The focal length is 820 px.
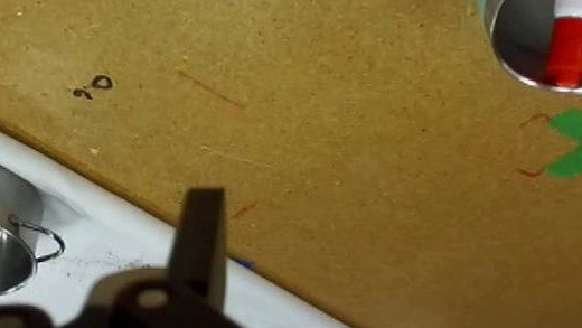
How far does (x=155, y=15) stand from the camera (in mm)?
476

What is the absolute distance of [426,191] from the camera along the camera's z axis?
615mm

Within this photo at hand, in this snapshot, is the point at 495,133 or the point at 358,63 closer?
the point at 358,63

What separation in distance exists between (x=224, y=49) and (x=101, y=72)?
0.266 feet

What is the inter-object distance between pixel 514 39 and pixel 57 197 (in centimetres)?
37.4

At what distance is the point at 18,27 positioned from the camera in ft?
1.592

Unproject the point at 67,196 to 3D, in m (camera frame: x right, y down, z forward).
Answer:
(-0.161, 0.023, 0.598)

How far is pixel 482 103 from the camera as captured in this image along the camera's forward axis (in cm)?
53.5

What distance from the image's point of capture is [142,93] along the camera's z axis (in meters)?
0.529

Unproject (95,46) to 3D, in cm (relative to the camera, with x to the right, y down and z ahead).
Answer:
(-11.8, -7.2, 49.7)

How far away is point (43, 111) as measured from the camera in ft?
1.785

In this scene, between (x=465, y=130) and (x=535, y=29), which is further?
(x=465, y=130)

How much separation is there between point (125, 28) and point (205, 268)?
379mm

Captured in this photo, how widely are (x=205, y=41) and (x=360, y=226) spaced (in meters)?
0.228

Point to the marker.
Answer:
[572,46]

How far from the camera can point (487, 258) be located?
691mm

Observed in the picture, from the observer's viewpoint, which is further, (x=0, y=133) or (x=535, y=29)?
(x=0, y=133)

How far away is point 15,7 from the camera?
47.2 centimetres
